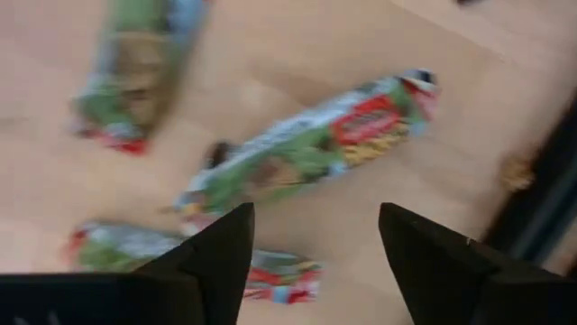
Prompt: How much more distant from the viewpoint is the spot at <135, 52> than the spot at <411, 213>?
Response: 1.6 in

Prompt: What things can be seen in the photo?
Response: Wrapped bars, a pale surface, black gripper fingers, a dark bar-shaped object

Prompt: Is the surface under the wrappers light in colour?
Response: Yes, the surface is a pale tan colour.

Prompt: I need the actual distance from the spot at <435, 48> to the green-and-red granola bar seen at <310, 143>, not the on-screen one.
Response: 3.0 in

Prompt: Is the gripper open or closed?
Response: Open

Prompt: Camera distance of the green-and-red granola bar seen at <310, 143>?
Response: 5.5 in

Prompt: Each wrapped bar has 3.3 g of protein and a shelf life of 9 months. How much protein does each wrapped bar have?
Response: 3.3 g

